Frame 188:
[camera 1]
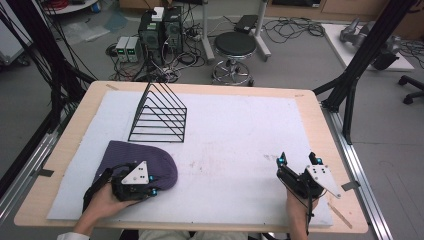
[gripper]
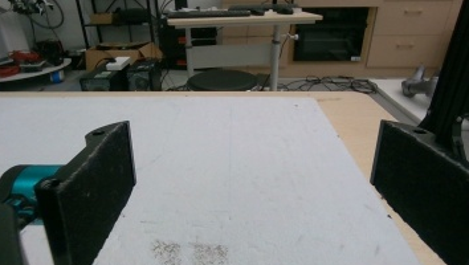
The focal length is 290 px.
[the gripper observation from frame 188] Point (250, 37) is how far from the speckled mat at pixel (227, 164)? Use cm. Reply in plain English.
It's about 238.0 cm.
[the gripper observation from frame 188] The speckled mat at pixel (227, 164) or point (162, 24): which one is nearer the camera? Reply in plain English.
the speckled mat at pixel (227, 164)
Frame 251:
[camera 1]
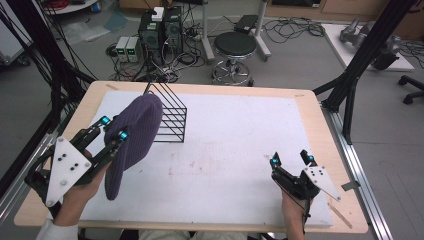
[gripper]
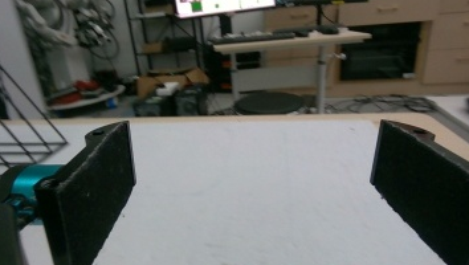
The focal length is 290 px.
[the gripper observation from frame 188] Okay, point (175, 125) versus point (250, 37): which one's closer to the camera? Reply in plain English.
I'd say point (175, 125).
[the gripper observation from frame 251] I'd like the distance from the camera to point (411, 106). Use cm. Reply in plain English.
It's roughly 231.5 cm from the lens.
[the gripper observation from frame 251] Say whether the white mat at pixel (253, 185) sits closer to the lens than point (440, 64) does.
yes
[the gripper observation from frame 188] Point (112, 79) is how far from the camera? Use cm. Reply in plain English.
Its depth is about 155.8 cm.
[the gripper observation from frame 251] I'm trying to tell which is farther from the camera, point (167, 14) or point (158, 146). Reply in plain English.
That's point (167, 14).
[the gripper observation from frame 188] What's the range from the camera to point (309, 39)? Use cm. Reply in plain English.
Close to 261.6 cm.
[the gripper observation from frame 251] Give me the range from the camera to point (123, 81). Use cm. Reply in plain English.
The camera is 321.8 cm from point (123, 81).
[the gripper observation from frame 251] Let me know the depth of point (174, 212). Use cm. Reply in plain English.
Around 26.4 cm.
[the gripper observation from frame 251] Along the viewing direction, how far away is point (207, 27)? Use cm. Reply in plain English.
314.3 cm.
